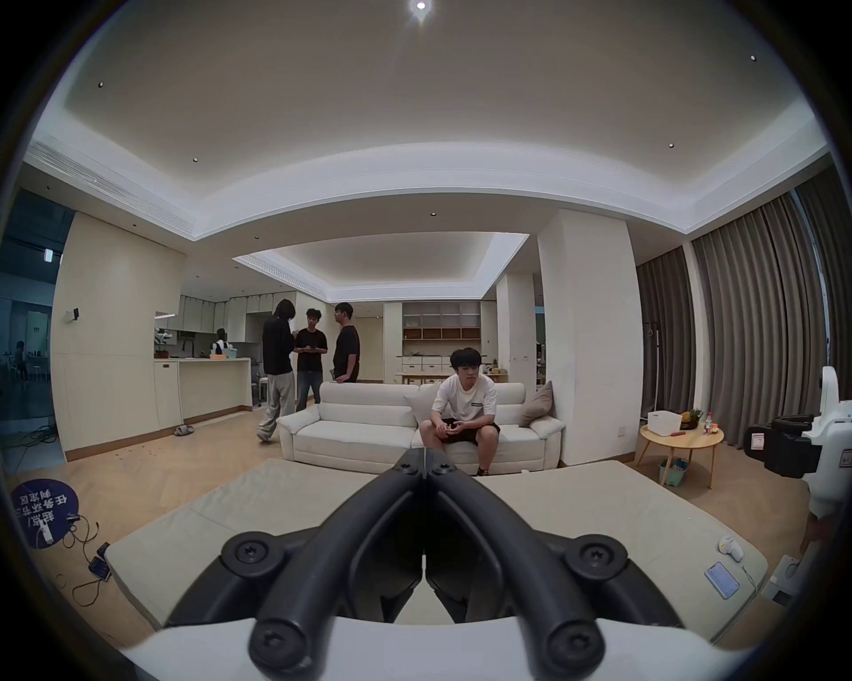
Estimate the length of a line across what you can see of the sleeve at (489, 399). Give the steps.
Actual size ≈ 26.4 cm
Opposite edges: (489, 415), (490, 380)
Size in pixels = √((490 - 489)² + (415 - 380)²) = 35 px
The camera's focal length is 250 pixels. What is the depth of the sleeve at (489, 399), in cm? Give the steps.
Depth = focal length · actual size / size in pixels = 250 · 26.4 / 35 = 188.6 cm
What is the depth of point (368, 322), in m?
6.88
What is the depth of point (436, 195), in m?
1.86
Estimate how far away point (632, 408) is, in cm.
176.3
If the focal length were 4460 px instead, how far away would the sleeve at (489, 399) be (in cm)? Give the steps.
Depth = focal length · actual size / size in pixels = 4460 · 26.4 / 35 = 3364.1 cm
